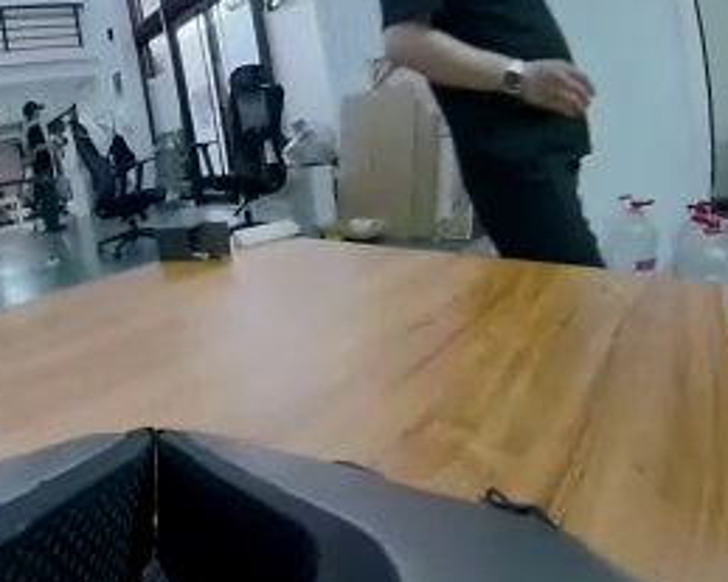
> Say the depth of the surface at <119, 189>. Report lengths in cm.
284.4 cm from the camera.
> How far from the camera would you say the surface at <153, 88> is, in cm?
466.3 cm, roughly.
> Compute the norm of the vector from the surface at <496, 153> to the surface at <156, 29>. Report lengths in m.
Roughly 5.206 m.
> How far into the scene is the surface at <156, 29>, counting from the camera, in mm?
I'd say 4238 mm.
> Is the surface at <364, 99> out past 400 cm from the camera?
No
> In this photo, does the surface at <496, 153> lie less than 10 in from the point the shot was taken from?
No
